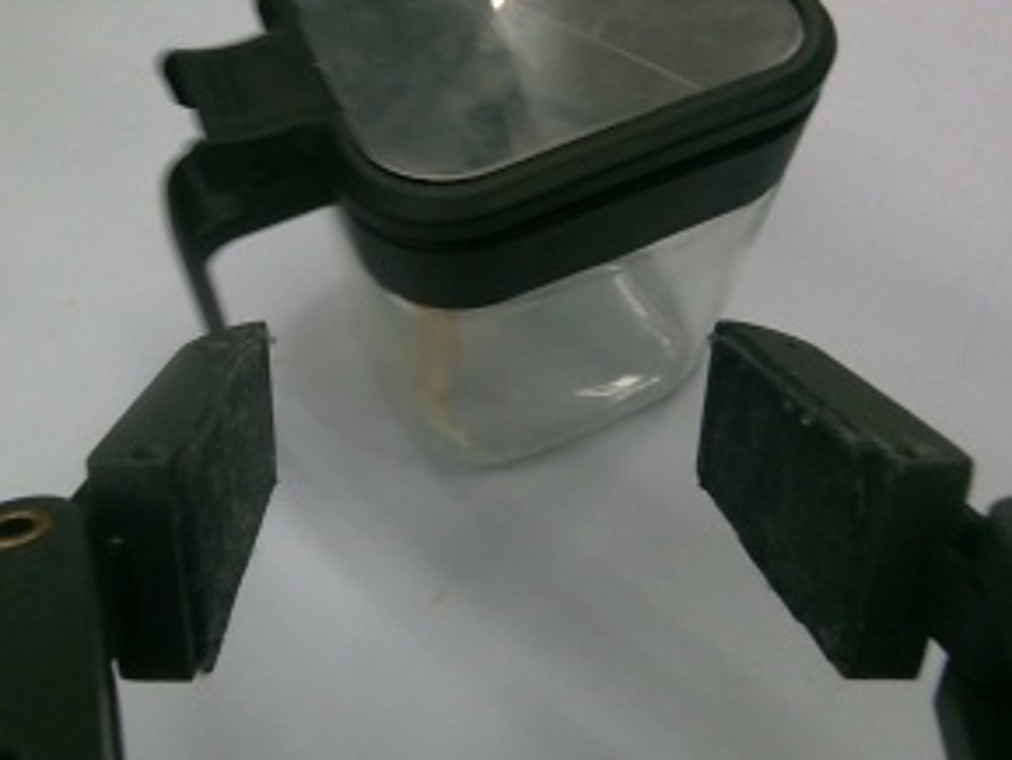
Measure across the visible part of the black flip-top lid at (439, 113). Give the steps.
Physical size ≈ 8.1 cm
Edge pixels: (201, 113), (803, 113)
Size in the image = 803 - 201 = 602 px
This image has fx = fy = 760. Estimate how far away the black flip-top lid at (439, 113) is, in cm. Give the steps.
Distance = focal length × physical size / size in the image = 760 × 8.1 / 602 = 10.2 cm
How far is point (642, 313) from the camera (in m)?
0.184
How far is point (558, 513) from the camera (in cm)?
16.0
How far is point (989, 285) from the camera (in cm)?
17.8
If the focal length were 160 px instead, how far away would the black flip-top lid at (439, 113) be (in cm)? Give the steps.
Distance = focal length × physical size / size in the image = 160 × 8.1 / 602 = 2.2 cm
